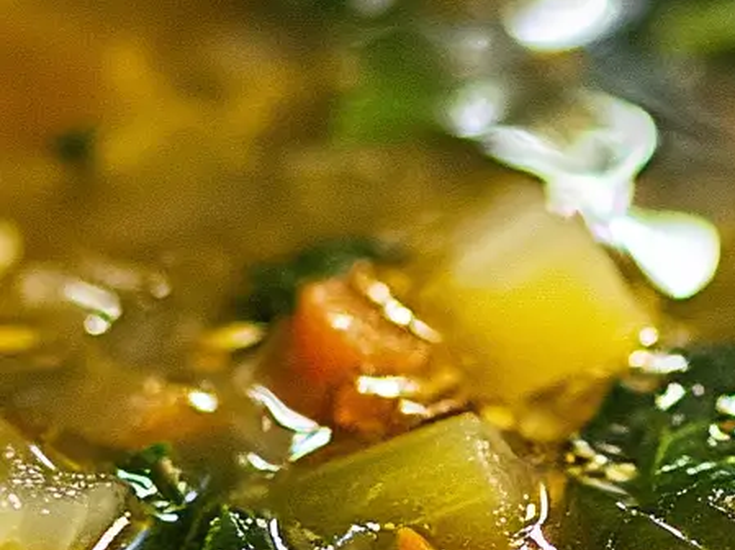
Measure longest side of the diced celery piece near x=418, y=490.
18 millimeters
